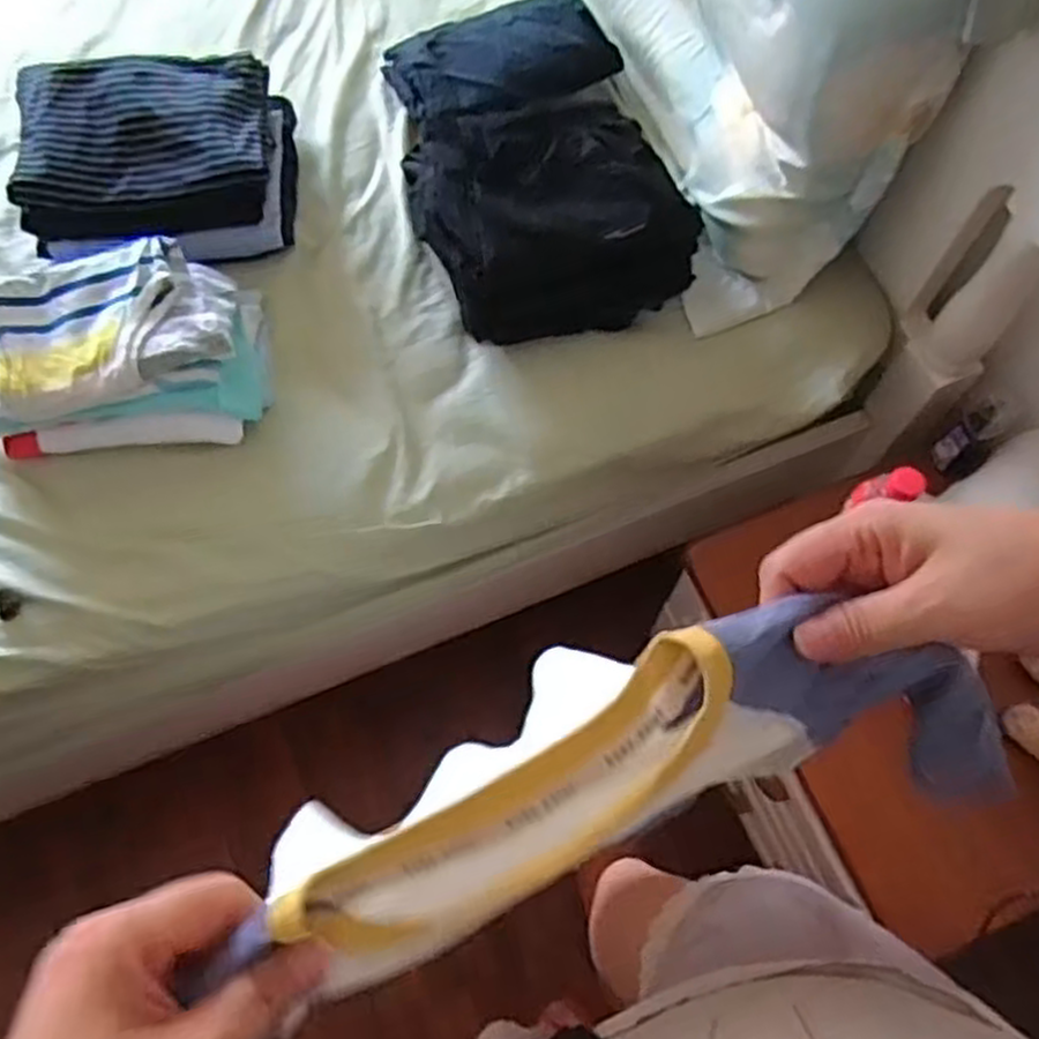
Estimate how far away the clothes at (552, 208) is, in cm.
93.1
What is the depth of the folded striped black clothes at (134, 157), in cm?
93.4
